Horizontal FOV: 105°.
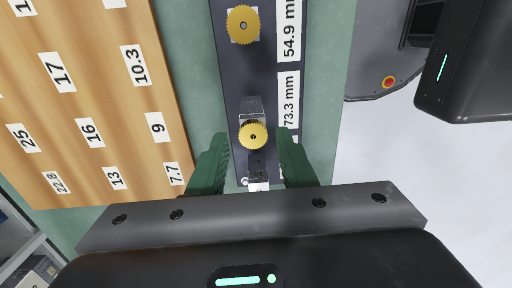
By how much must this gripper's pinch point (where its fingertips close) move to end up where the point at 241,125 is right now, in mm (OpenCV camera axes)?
(-10, -13, 13)

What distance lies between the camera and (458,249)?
173.7 cm

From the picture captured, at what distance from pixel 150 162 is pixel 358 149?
1198 millimetres

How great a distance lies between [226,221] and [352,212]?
0.04 meters

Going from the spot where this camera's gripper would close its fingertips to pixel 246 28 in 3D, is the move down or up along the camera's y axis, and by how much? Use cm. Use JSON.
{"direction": "up", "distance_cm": 8.4}

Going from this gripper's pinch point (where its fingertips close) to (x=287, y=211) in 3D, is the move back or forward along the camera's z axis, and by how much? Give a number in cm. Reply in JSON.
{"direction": "back", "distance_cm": 9.6}

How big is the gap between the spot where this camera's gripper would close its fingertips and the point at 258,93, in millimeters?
100

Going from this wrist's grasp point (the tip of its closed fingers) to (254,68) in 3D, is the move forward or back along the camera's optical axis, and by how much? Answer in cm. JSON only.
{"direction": "forward", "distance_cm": 6.6}

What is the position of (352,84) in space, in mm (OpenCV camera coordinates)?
(371, -229, 764)

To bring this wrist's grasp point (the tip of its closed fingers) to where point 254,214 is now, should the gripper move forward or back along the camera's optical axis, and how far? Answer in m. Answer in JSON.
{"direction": "back", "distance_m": 0.096}

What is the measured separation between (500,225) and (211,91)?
2.52m

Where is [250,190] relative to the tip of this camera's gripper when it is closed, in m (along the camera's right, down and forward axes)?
(-0.003, 0.059, 0.073)

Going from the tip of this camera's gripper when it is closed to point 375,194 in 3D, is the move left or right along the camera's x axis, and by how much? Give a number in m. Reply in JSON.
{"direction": "right", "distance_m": 0.045}

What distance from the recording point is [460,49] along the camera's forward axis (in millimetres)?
246

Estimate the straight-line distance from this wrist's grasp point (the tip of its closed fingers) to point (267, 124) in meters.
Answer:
0.10

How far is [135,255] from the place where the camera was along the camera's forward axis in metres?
0.06

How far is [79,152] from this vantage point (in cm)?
28.3

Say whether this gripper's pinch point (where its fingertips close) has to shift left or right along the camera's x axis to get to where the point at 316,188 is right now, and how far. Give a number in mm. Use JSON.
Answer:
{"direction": "right", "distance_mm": 26}

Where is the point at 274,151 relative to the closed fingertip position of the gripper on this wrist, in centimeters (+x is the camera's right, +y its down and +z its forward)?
(3.0, 1.4, 12.2)

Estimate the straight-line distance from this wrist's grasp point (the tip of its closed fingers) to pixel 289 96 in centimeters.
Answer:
10.9
